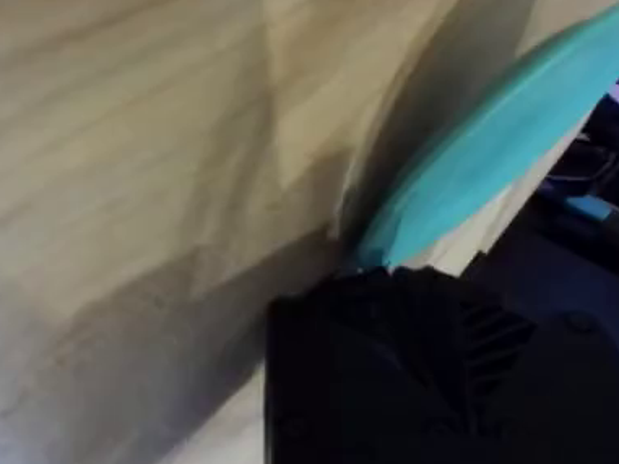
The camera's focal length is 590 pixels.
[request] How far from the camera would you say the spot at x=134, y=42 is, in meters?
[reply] 0.062 m
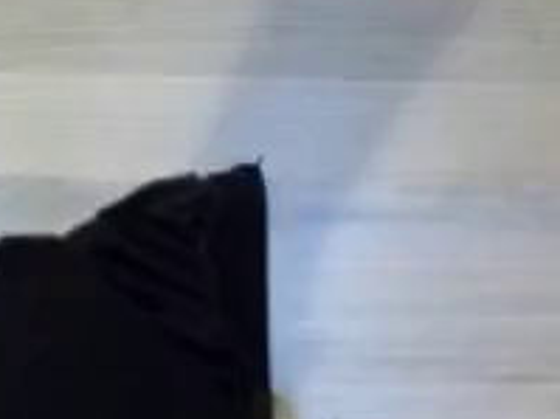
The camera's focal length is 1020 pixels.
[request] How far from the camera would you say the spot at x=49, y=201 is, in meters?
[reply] 0.357 m
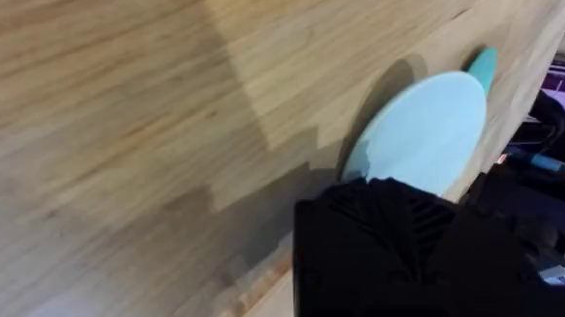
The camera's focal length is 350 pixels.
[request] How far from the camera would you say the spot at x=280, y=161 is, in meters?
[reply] 0.149 m
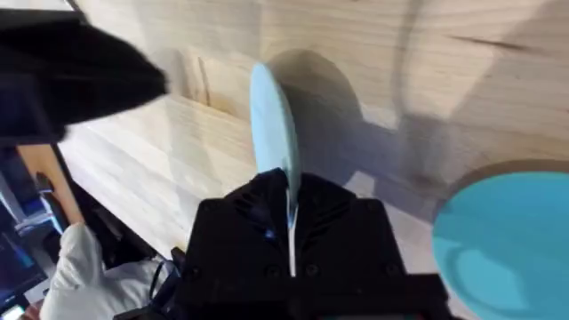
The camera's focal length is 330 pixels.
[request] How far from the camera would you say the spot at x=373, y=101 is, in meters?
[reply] 0.196 m
